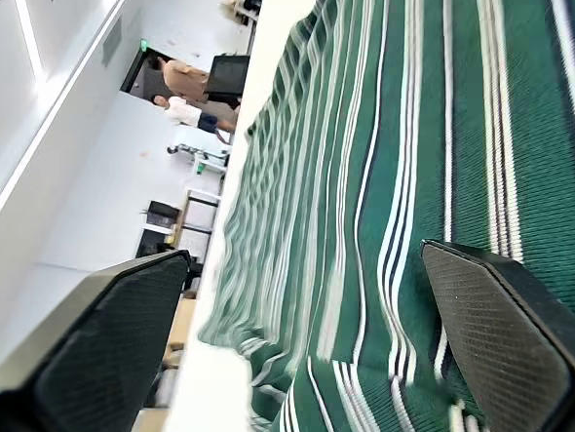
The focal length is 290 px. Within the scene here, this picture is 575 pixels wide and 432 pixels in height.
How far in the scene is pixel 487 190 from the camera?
0.095 meters

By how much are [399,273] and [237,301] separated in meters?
0.239

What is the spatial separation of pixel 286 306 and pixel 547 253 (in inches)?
6.41

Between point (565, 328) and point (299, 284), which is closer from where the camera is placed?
point (565, 328)

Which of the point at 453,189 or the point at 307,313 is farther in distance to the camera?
the point at 307,313

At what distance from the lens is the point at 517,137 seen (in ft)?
0.296

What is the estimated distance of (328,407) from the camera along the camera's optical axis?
0.370 feet

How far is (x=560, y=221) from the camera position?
0.249 feet

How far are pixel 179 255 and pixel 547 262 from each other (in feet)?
0.348

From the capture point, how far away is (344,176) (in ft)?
0.577

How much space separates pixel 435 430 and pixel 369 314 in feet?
0.147

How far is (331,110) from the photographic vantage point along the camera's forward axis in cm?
22.5

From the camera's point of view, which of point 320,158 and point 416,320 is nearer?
point 416,320

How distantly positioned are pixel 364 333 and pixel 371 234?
0.045 meters

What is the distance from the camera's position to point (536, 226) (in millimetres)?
80

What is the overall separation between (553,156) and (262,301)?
0.726ft

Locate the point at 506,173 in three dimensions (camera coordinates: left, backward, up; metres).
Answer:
(-0.066, -0.090, 0.013)

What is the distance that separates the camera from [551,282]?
0.247ft

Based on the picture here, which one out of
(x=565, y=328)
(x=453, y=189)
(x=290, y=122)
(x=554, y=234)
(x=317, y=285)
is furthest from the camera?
(x=290, y=122)

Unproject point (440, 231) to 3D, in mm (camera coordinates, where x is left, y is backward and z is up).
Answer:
(-55, -105, -6)

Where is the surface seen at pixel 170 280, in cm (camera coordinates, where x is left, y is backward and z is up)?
(3.5, -8.7, -1.9)

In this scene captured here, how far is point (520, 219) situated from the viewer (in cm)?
8.4

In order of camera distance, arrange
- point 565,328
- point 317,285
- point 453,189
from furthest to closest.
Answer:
point 317,285, point 453,189, point 565,328
